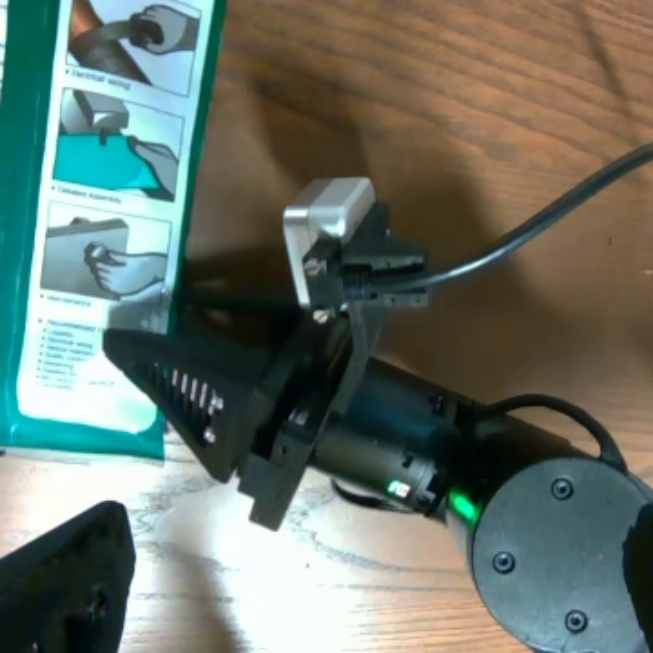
The alignment correction needed for the green glove package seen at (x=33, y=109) in the gripper's frame is 14.6 cm to the left and 4.6 cm up.
In the pointing direction, the distance still to close between the jaws and the green glove package is 19.5 cm.
